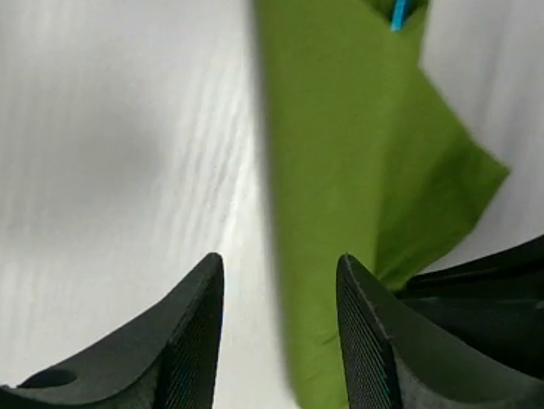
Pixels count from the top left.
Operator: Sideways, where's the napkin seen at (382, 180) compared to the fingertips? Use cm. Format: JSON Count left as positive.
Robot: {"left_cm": -3.8}
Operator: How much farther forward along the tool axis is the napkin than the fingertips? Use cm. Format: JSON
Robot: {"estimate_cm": 6.3}
